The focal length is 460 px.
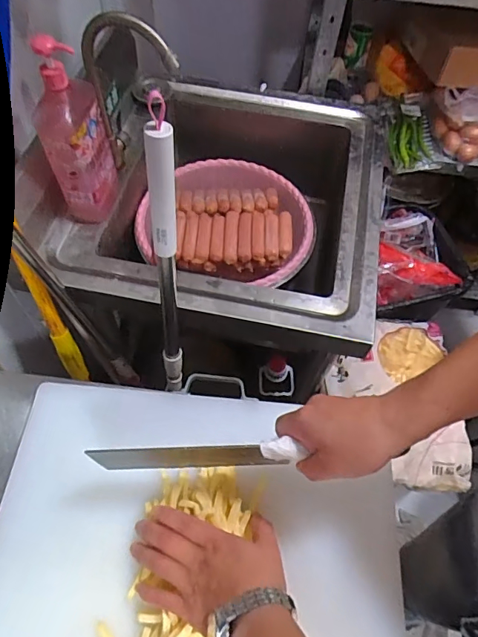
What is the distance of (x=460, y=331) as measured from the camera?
1.683 meters

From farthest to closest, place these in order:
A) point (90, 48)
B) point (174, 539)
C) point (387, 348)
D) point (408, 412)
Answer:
point (387, 348), point (90, 48), point (174, 539), point (408, 412)

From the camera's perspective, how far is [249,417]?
0.616 meters

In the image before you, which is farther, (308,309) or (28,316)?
(28,316)

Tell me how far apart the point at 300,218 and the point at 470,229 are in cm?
65.4

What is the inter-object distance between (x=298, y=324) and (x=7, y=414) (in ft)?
1.426

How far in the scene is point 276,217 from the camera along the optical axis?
926mm

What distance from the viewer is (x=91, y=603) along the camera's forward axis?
1.822 feet

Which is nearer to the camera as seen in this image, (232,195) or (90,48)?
(90,48)

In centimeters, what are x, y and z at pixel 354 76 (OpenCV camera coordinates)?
(30.5, -63.9, 120.8)

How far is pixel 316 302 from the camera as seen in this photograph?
741 millimetres

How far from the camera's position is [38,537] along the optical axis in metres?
0.558

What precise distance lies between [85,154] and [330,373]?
0.638 meters

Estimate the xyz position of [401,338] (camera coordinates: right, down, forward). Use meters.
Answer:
(0.364, 0.046, 1.027)

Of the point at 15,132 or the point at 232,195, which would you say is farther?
the point at 232,195

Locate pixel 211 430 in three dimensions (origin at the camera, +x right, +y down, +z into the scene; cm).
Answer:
(-3.6, 14.8, 60.6)

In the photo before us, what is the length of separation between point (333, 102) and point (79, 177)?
1.891 feet

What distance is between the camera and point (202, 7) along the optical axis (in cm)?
144.7

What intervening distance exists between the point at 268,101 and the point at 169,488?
814 mm

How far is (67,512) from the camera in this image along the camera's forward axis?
1.860ft

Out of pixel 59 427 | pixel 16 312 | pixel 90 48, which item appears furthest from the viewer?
pixel 16 312

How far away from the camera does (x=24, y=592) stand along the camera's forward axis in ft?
1.782

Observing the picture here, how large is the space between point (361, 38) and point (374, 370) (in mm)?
874
